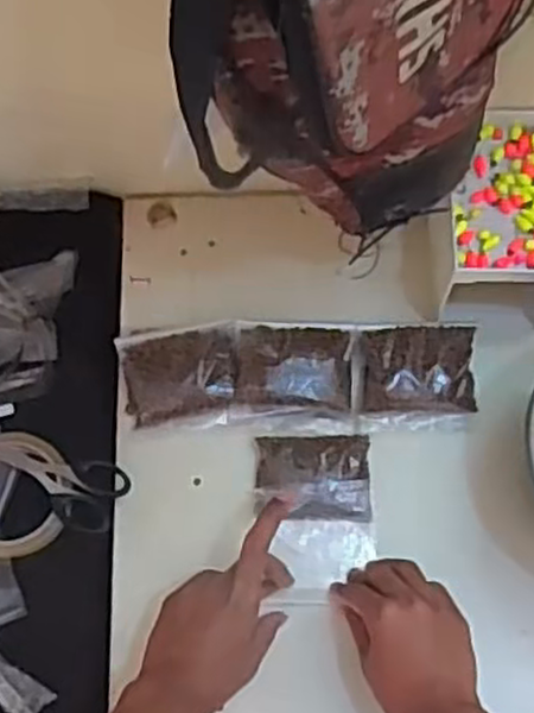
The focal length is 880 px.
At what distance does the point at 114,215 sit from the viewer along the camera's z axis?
78.9 cm

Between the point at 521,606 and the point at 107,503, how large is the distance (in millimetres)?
341

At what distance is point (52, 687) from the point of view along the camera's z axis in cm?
61.5

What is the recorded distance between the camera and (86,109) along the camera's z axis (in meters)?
0.755

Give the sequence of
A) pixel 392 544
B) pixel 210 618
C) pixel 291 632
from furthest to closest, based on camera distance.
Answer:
pixel 392 544 > pixel 291 632 > pixel 210 618

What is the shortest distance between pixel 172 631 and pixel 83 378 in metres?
0.229

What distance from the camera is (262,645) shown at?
615mm

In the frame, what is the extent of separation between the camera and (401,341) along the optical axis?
703 millimetres

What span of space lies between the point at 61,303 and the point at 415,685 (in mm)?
409

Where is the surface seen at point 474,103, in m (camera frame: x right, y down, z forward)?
(0.132, -0.159, 0.580)

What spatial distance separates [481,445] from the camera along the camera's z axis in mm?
714

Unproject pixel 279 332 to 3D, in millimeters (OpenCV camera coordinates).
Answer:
(10, -18, 714)

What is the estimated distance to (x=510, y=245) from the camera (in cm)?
68.5

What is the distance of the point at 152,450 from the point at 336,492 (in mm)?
150

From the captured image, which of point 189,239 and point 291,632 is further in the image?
point 189,239

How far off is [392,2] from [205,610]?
38.4cm

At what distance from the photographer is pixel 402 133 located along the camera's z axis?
573 mm

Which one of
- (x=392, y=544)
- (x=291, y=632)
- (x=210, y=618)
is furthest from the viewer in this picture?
(x=392, y=544)

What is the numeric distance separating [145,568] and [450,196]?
0.367m

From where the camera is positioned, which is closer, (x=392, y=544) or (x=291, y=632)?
(x=291, y=632)

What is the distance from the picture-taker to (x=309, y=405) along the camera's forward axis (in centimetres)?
69.7

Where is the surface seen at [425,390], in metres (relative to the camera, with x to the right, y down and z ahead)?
(0.123, 0.028, 0.692)

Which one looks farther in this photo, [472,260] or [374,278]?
[374,278]
